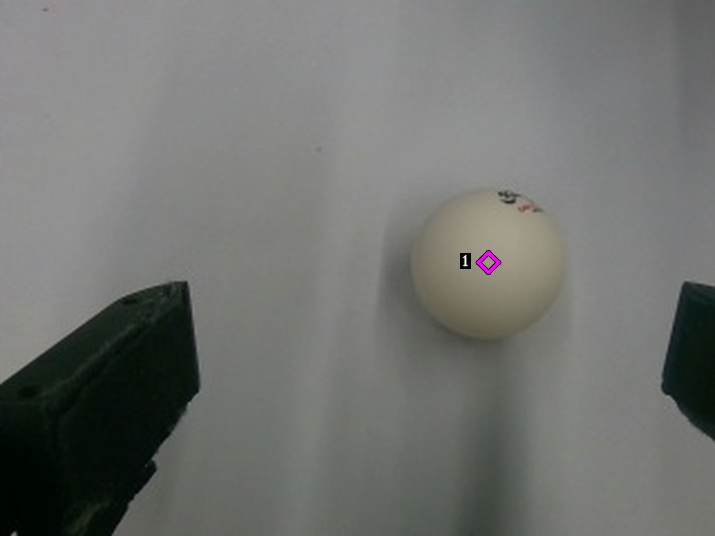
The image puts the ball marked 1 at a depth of 0.113 metres.
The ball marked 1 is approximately 0.038 metres in width.
